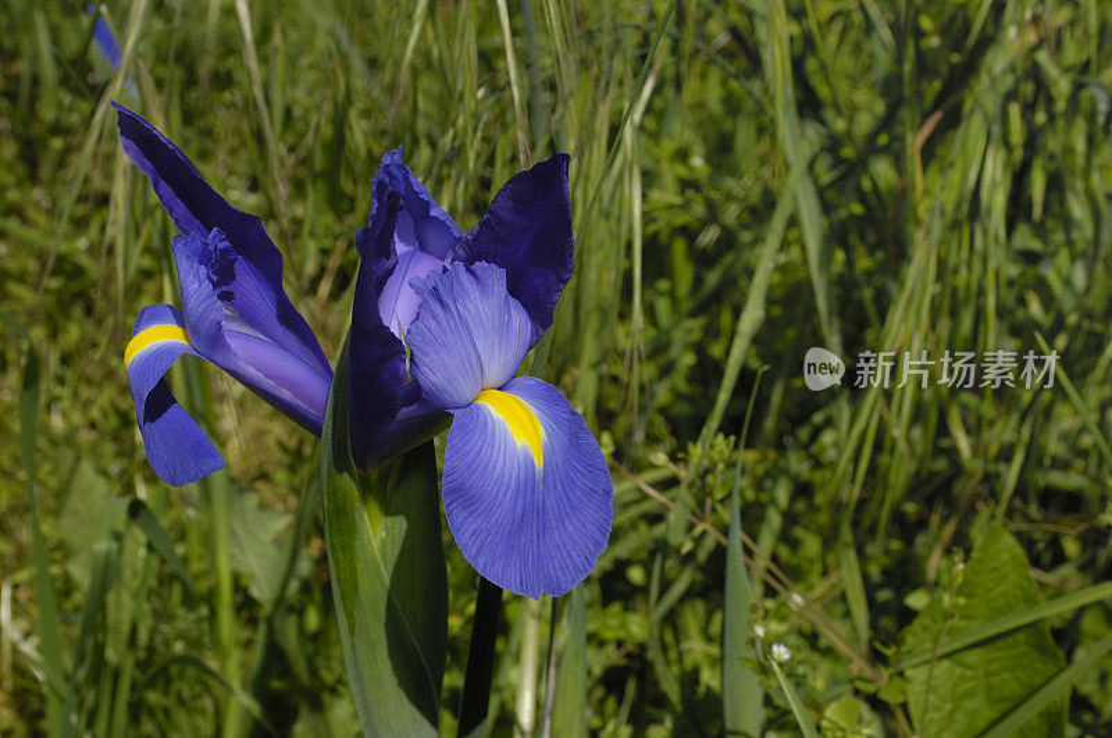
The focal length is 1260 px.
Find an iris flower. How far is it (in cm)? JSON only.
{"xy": [396, 356], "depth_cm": 21.9}
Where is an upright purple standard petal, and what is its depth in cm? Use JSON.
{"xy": [373, 334], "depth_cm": 21.8}
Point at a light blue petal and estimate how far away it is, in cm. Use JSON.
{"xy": [527, 494], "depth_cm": 20.4}
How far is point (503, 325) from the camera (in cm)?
21.7
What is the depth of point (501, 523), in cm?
20.1
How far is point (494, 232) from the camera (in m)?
0.219
